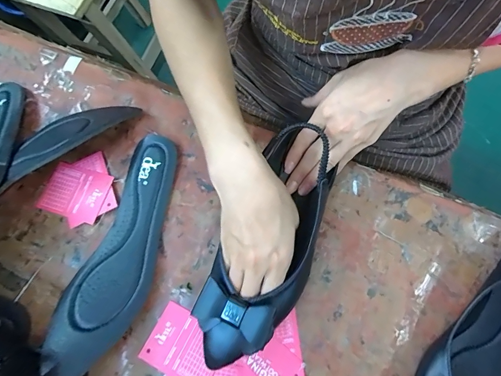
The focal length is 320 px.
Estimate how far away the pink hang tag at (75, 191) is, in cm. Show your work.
Opposite edges: (98, 171), (69, 227)
True size ≈ 7.2 cm
Size in the image = √((98 - 69)² + (227 - 171)²) = 63 px
Depth = focal length · true size / size in the image = 320 · 7.2 / 63 = 36.6 cm
